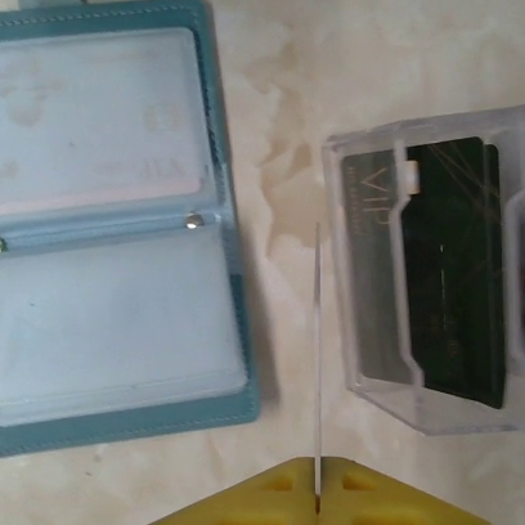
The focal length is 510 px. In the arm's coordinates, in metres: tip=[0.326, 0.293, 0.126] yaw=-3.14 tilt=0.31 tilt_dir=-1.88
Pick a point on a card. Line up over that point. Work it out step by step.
Card: at (319, 353)
Spot straight below the gripper: (289, 336)
Offset right in the picture ~ 0.013 m
Offset up in the picture ~ -0.008 m
Picture right, in the arm's axes = (cos(yaw), sin(yaw)) = (cos(-3.14), sin(-3.14)) = (-1.000, -0.002)
Picture up, in the arm's axes = (-sin(yaw), cos(yaw)) = (0.002, -1.000)
Move = offset right * picture right + offset up * picture up = 0.013 * (-1.000, -0.002) + (-0.008) * (0.002, -1.000) = (-0.013, 0.008) m
New position = tip + move = (0.326, 0.293) + (-0.013, 0.008) = (0.313, 0.301) m
Distance to move = sqrt((-0.013)**2 + 0.008**2) = 0.015 m
Lined up before the move (within 0.02 m)? 0.015 < 0.02, so yes
